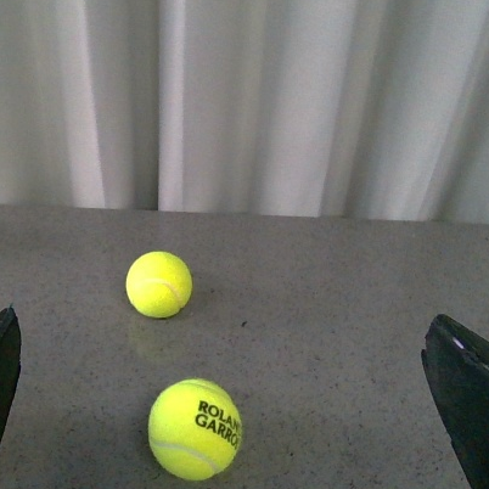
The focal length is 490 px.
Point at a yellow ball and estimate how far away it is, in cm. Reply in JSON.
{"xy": [194, 416], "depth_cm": 32.7}
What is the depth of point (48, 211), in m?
0.705
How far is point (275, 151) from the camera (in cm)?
67.5
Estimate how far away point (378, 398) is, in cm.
42.6
